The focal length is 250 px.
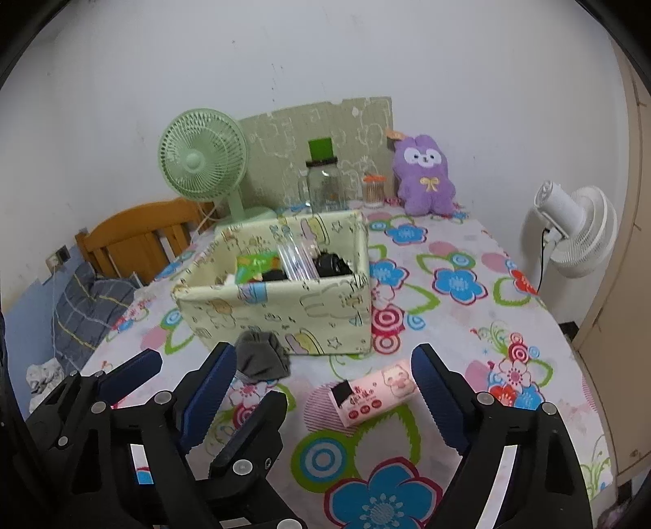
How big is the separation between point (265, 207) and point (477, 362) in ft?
2.196

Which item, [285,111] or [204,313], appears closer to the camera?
[204,313]

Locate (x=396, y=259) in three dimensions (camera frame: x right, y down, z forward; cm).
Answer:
(11.4, -3.0, 38.3)

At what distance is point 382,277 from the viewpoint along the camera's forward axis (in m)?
0.350

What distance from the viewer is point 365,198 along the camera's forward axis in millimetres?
591

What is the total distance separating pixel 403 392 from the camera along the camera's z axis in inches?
7.61

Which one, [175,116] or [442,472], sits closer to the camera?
[442,472]

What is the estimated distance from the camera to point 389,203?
0.602 m

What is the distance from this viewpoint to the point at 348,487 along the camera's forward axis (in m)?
0.139

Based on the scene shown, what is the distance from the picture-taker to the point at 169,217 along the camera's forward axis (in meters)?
0.721

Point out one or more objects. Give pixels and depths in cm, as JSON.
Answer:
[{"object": "pink tissue pack", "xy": [376, 392], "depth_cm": 19.9}]

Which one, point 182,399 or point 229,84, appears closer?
point 182,399

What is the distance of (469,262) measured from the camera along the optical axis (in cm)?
34.6

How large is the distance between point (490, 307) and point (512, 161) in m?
0.566

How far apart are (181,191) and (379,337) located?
51.4 centimetres

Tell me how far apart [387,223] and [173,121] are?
510 millimetres

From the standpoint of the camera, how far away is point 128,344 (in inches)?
11.90

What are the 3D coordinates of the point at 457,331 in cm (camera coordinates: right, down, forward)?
(14.8, 5.8, 24.6)
